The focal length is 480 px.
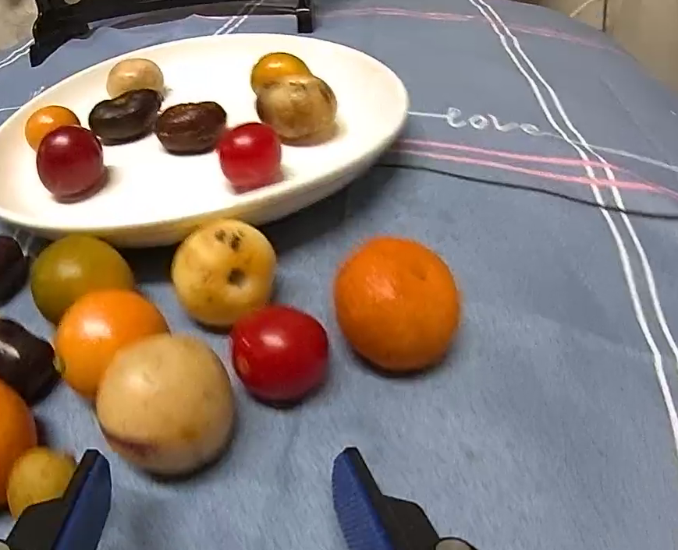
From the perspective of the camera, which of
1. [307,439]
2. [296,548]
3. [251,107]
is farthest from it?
[251,107]

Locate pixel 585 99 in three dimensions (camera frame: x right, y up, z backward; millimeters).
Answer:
(212, 148, -344)

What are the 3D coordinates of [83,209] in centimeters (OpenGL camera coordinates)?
(-12.9, 3.7, -22.1)

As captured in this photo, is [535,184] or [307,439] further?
[535,184]

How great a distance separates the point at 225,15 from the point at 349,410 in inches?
22.05

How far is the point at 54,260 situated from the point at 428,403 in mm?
143

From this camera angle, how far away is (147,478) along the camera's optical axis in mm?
126

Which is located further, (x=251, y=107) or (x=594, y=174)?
(x=251, y=107)

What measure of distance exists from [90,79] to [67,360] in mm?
276

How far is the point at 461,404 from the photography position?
15.3 cm

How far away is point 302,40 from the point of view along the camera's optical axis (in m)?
0.330

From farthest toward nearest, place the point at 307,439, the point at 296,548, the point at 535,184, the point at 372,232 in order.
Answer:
the point at 535,184 → the point at 372,232 → the point at 307,439 → the point at 296,548

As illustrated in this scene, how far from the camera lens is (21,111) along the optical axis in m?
0.267

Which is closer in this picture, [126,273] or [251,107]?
[126,273]

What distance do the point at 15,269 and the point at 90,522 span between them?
143 mm

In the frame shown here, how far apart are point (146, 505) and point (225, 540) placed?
27 mm

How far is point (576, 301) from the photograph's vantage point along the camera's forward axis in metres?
0.191

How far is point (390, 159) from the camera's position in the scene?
0.861ft

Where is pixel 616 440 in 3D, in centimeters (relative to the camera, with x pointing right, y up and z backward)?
(10.3, -5.3, -14.3)

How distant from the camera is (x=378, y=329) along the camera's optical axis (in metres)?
0.147

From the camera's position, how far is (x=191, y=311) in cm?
16.2

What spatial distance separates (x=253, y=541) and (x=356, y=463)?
0.131 feet

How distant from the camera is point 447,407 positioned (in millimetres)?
152
